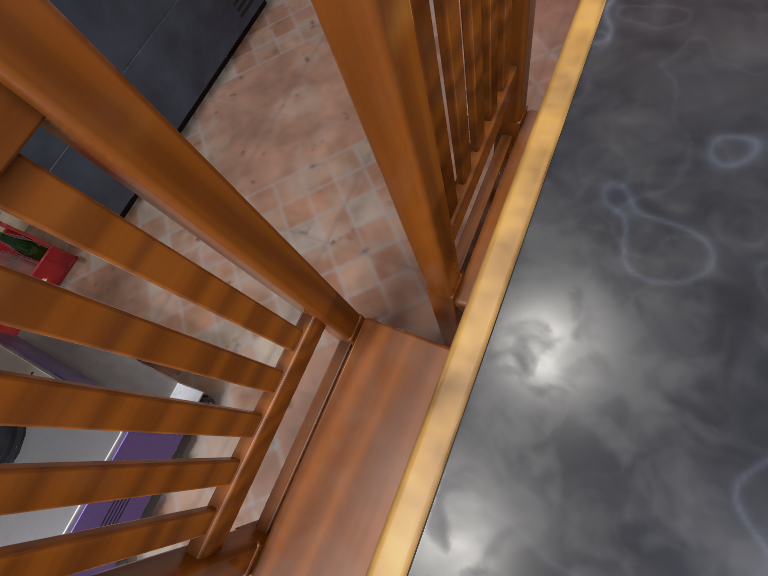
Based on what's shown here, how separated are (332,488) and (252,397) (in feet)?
2.070

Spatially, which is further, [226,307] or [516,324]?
[226,307]

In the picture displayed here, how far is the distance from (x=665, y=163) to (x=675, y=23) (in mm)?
137

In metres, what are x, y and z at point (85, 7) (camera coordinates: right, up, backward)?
(-0.873, 0.821, -1.147)

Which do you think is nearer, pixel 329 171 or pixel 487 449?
pixel 487 449

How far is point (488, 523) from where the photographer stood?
22.0 centimetres

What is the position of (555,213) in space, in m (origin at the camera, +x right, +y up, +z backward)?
(0.122, 0.053, -0.278)

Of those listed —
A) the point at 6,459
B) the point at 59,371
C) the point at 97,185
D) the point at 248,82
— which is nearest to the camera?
the point at 6,459

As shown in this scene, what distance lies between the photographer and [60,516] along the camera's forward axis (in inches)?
31.30

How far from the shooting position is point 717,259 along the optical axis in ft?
0.800

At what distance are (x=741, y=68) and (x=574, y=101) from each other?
0.115 meters

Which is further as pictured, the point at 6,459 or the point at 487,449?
the point at 6,459

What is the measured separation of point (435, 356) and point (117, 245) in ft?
1.405

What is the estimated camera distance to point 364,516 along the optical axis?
0.524 meters

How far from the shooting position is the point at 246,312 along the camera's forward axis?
1.300ft

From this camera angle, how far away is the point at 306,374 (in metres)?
1.091

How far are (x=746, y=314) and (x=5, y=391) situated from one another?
1.425ft

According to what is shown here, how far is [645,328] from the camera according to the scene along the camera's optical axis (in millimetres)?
239

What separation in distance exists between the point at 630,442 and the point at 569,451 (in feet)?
0.108

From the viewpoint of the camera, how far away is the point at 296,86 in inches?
60.06

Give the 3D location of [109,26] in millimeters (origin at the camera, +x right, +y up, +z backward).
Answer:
(-851, 811, -1215)

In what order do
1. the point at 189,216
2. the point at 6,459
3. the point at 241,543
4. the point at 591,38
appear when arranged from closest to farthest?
the point at 189,216
the point at 591,38
the point at 241,543
the point at 6,459

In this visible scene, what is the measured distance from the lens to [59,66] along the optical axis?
0.195m
